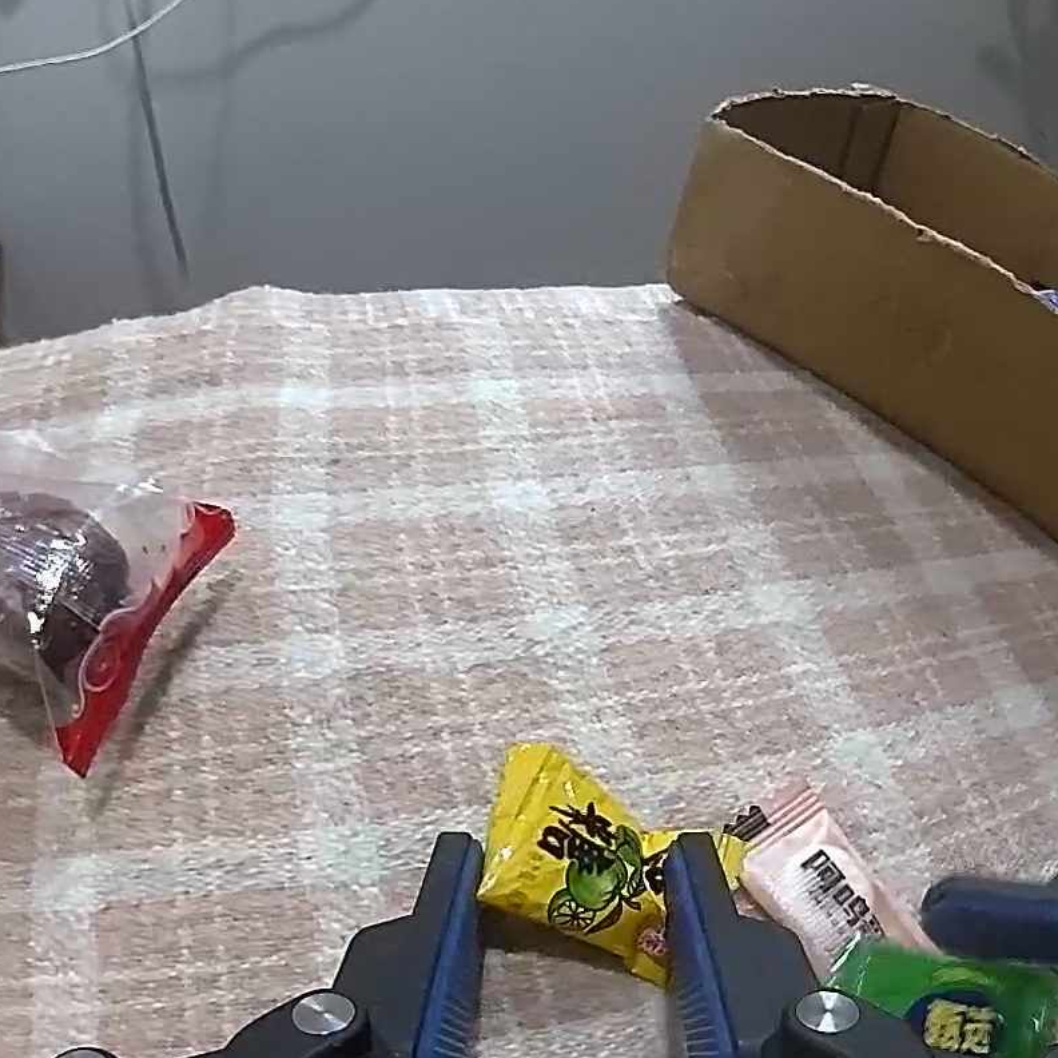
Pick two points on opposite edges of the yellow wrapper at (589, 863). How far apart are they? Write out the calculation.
True span ≈ 2.1 cm
Endpoints: (558, 929), (618, 804)
Apparent span = √((618 − 558)² + (929 − 804)²) = 139 px
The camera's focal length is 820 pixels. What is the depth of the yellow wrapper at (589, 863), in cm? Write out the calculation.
Depth = focal length × true span ÷ apparent span = 820 × 2.1 ÷ 139 = 12.4 cm
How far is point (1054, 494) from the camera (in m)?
0.190
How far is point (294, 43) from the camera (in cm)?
42.6
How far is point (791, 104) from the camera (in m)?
0.229
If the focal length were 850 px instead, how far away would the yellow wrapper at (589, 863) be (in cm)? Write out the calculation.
Depth = focal length × true span ÷ apparent span = 850 × 2.1 ÷ 139 = 12.8 cm
